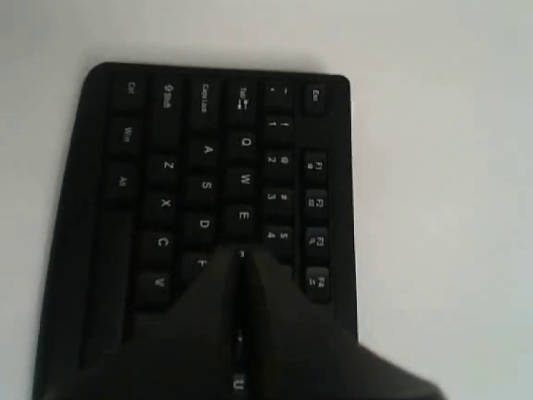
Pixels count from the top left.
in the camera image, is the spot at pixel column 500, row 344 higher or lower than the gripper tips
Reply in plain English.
The spot at pixel column 500, row 344 is lower in the camera image.
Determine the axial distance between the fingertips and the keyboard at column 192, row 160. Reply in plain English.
About 110 mm, forward only.
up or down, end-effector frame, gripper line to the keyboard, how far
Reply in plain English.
1 mm up relative to the gripper axis.
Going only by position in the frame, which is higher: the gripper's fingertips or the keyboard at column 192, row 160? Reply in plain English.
In the frame, the keyboard at column 192, row 160 appears higher than the gripper's fingertips.
